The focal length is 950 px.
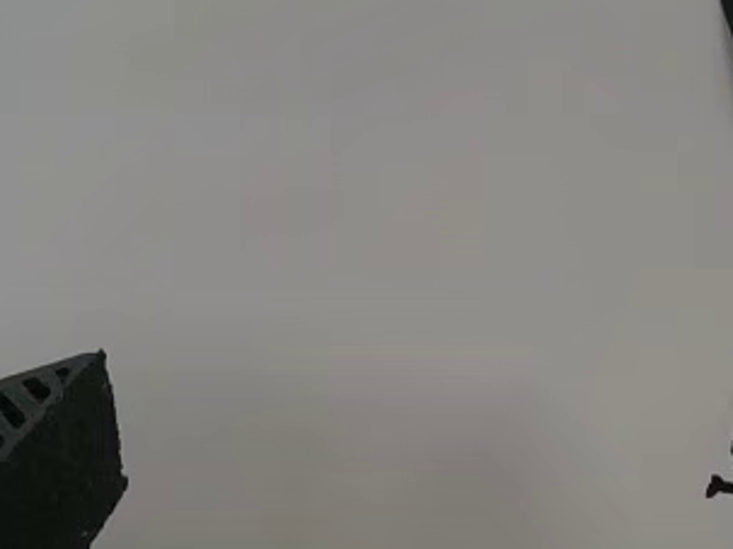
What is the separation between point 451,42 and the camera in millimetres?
470

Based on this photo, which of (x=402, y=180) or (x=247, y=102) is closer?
(x=402, y=180)

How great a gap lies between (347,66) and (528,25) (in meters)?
0.09

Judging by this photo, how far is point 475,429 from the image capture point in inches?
12.41

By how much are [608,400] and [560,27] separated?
22.5 cm

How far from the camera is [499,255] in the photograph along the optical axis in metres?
0.37

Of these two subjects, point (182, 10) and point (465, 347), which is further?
point (182, 10)

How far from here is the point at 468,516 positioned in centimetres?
29.3

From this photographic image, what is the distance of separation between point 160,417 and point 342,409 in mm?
61

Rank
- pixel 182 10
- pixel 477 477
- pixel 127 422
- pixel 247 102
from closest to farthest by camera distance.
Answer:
pixel 477 477
pixel 127 422
pixel 247 102
pixel 182 10

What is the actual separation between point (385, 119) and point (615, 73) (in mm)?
110

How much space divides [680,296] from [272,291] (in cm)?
15.4

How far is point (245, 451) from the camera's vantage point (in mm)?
317

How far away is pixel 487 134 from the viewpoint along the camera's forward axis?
42.0cm

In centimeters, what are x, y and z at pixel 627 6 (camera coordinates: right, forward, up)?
(13.2, 48.1, 13.4)

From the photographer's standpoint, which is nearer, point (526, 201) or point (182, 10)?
point (526, 201)

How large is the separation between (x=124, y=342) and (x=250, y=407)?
57 mm

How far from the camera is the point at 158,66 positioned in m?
0.47

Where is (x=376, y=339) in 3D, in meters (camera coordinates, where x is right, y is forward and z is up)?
(0.004, 0.346, -0.024)

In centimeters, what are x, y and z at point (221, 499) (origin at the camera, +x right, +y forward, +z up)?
(-4.6, 30.6, -7.2)

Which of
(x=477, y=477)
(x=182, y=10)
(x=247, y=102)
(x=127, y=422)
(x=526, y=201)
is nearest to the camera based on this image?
(x=477, y=477)

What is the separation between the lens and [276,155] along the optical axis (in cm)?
42.1

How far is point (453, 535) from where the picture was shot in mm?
289
